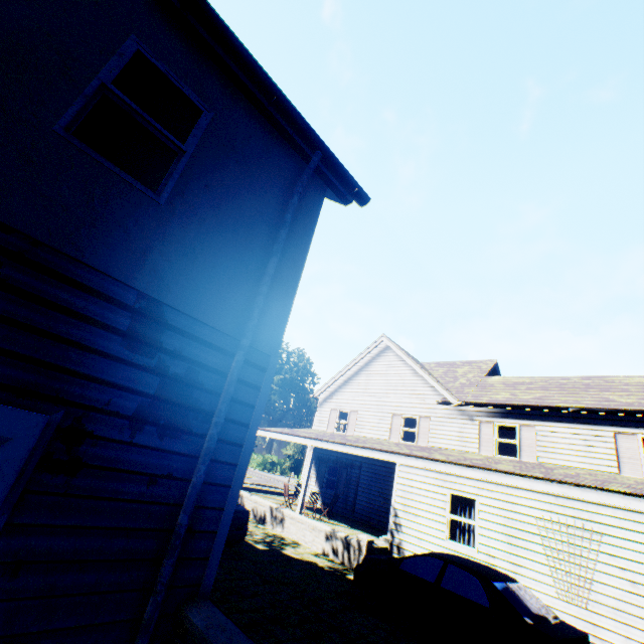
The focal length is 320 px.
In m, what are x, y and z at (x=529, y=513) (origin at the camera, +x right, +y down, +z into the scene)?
(6.14, 5.66, 9.52)

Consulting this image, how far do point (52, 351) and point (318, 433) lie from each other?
1819 centimetres

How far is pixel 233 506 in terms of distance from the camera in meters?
3.71

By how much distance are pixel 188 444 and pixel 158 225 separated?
237 centimetres

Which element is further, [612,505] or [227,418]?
[612,505]

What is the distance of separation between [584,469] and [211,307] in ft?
52.7

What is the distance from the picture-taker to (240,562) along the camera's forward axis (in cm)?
867

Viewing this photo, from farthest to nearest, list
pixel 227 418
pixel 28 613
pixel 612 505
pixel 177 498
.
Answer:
pixel 612 505, pixel 227 418, pixel 177 498, pixel 28 613

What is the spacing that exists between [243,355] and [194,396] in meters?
0.71

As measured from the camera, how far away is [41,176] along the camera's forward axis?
2.80m

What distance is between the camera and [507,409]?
15594 mm

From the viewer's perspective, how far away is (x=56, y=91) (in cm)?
296

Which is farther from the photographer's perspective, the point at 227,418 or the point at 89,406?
the point at 227,418

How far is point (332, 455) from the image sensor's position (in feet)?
69.3

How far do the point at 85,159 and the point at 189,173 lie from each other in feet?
3.43

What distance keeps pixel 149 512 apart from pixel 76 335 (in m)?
1.80

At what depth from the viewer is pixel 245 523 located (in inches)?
376

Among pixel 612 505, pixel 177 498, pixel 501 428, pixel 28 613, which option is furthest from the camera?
pixel 501 428

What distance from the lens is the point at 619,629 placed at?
24.8ft

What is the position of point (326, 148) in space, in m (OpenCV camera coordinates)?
(0.07, -2.75, 5.11)

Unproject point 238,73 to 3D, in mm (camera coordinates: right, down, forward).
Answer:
(-1120, -3346, 4344)

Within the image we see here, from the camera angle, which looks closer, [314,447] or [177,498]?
[177,498]

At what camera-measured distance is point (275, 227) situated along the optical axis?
470cm
